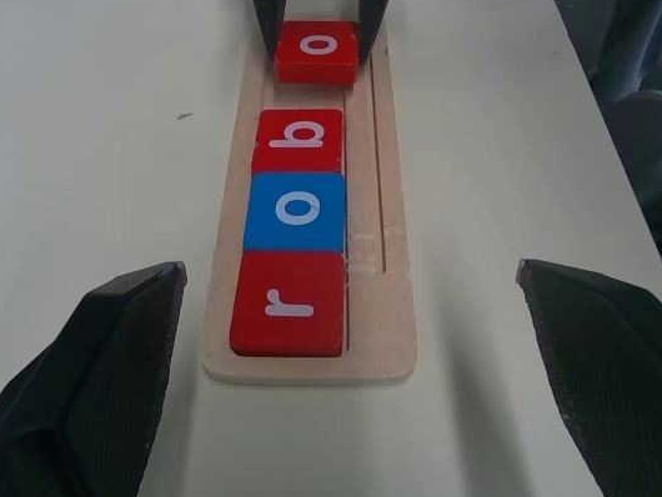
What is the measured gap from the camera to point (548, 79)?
193mm

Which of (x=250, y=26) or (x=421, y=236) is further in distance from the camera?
(x=250, y=26)

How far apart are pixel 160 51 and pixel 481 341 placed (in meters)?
0.178

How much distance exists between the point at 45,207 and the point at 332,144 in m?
0.101

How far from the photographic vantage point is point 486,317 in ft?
0.455

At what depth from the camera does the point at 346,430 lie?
0.123 metres

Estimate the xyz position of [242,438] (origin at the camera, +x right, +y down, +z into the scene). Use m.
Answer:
(-0.022, 0.047, 0.122)

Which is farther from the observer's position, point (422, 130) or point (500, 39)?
point (500, 39)

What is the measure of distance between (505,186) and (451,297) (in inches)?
1.84

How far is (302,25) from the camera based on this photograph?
0.610ft

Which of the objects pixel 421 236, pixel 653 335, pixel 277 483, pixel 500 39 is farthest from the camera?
pixel 500 39

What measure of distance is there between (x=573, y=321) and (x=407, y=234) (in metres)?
0.073

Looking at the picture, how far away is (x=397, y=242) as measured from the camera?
0.146 m

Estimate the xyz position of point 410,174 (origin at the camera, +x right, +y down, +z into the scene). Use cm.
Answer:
(2.7, -2.5, 16.8)

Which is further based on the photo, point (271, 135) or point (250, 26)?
point (250, 26)

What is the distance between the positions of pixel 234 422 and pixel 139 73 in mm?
154

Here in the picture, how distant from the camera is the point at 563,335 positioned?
0.292 feet

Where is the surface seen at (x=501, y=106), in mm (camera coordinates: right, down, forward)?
(64, -53, 185)

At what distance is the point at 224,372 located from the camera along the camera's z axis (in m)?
0.127

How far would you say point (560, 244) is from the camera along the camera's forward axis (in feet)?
0.497

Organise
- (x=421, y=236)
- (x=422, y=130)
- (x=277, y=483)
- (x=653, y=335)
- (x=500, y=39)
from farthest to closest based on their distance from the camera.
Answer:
(x=500, y=39) > (x=422, y=130) > (x=421, y=236) > (x=277, y=483) > (x=653, y=335)

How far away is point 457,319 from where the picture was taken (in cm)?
13.9

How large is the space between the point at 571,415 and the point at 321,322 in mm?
61
